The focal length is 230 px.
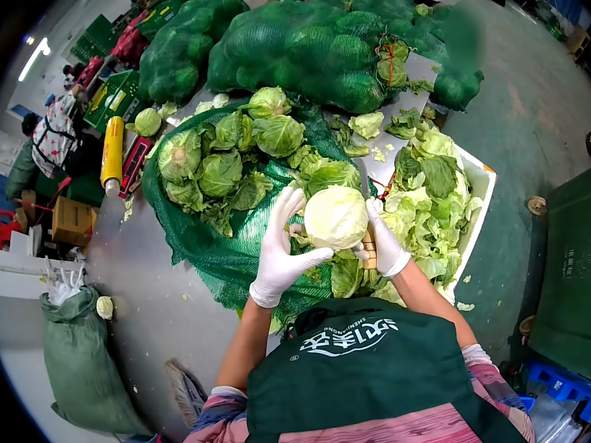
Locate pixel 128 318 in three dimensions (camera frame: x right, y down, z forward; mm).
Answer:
(-785, 434, 761)

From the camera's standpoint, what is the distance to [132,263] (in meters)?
0.785

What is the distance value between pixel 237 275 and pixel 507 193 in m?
1.873

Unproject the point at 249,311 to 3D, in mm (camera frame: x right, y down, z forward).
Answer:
(-72, 135, 319)

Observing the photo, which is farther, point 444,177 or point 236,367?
point 444,177

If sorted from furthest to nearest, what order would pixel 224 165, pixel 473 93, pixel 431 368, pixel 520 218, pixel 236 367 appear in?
pixel 520 218 > pixel 473 93 > pixel 224 165 > pixel 236 367 > pixel 431 368

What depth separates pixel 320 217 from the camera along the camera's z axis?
329 millimetres

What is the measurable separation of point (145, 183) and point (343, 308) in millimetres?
736

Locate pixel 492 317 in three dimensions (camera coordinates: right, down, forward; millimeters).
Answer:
(1340, 668, 1013)

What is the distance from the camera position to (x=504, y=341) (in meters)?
0.946

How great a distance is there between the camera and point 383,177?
0.601 metres

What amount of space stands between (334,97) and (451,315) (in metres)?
0.602

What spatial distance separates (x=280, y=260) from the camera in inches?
12.32

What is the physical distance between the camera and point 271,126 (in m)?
0.573

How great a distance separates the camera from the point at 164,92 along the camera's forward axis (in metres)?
0.811

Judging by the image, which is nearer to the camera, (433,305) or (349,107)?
(433,305)

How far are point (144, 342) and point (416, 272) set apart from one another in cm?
103.4

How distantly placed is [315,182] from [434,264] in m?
0.456

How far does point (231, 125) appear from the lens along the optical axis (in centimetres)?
61.6

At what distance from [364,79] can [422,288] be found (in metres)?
0.514

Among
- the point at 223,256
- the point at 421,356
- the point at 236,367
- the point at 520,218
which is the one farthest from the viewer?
the point at 520,218

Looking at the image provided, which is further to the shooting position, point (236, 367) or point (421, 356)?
point (236, 367)

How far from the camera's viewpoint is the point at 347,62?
0.477 m
